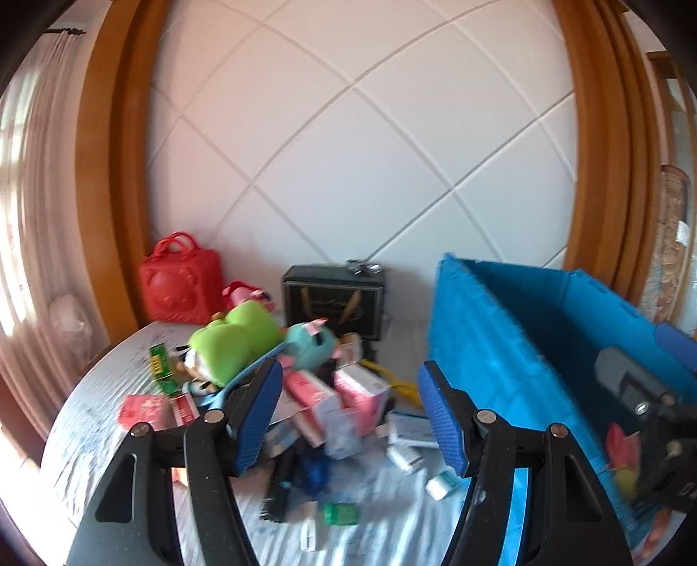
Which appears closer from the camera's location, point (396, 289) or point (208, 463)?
point (208, 463)

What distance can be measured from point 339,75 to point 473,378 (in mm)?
786

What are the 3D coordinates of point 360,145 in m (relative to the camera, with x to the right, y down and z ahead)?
(0.036, -0.407, 0.650)

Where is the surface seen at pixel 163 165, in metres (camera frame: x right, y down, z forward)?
(-0.642, -0.453, 0.690)

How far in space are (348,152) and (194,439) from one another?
0.741m

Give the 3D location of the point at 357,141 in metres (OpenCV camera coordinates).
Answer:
(0.027, -0.419, 0.646)

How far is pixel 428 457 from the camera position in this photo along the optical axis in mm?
402

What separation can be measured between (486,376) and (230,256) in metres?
0.804

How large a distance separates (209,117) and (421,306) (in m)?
0.919

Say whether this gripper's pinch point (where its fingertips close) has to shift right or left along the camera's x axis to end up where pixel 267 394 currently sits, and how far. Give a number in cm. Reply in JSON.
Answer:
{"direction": "left", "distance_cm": 3.2}

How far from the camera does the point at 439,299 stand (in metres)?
0.500

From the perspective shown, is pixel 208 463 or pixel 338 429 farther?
pixel 338 429

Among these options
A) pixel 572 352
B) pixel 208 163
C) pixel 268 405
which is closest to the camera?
pixel 268 405

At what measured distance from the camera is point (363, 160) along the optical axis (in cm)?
66.8

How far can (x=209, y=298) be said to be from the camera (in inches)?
28.80

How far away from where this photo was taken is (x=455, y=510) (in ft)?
0.985

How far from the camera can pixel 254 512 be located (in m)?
0.297

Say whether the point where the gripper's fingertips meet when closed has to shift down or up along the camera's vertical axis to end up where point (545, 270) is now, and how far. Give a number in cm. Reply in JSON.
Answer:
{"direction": "up", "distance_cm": 9.2}

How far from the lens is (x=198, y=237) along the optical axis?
2.609 ft

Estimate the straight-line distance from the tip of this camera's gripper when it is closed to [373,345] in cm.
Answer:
61.2

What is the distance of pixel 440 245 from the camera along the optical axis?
2.452 feet

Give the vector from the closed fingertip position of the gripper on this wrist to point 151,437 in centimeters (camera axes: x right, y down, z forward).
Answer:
(-6.3, 1.1, -7.0)

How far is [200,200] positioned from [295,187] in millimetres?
334

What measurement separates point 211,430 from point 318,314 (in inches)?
25.59

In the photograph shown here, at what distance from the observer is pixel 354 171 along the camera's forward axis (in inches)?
26.87

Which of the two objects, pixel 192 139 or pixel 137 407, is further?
pixel 192 139

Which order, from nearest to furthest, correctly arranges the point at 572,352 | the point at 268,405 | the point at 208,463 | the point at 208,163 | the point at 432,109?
1. the point at 208,463
2. the point at 268,405
3. the point at 572,352
4. the point at 432,109
5. the point at 208,163
